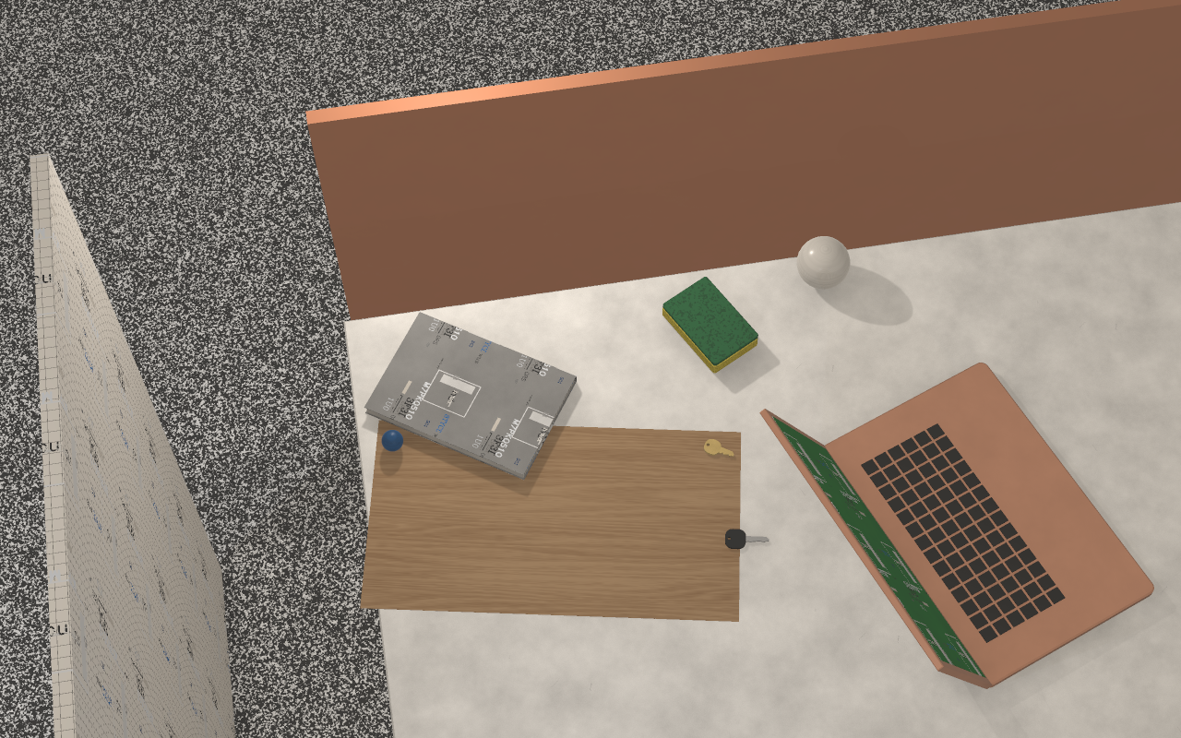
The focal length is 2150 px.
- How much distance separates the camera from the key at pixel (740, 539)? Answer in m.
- approximately 2.55 m
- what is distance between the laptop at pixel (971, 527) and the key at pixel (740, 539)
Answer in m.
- approximately 0.27 m
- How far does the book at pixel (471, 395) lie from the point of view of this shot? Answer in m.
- approximately 2.63 m
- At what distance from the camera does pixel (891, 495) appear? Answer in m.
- approximately 2.56 m
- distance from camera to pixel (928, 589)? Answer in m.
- approximately 2.50 m
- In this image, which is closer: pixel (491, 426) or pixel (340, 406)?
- pixel (491, 426)
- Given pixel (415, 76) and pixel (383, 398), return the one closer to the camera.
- pixel (383, 398)
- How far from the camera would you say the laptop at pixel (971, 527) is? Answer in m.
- approximately 2.54 m
